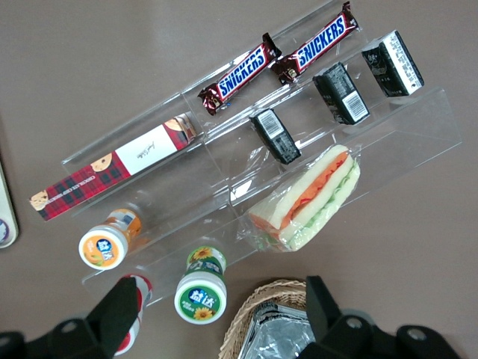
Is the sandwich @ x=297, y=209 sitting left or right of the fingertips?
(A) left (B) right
B
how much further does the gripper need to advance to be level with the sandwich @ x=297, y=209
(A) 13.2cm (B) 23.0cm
A
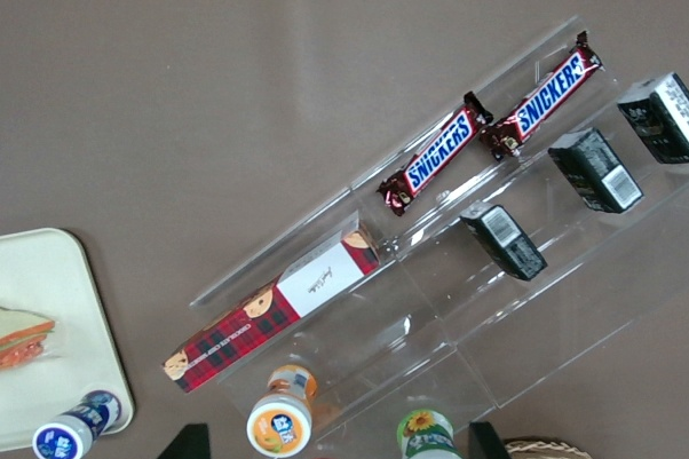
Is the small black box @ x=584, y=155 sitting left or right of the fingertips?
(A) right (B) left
A
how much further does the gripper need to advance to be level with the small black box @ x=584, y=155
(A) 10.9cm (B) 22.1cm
B
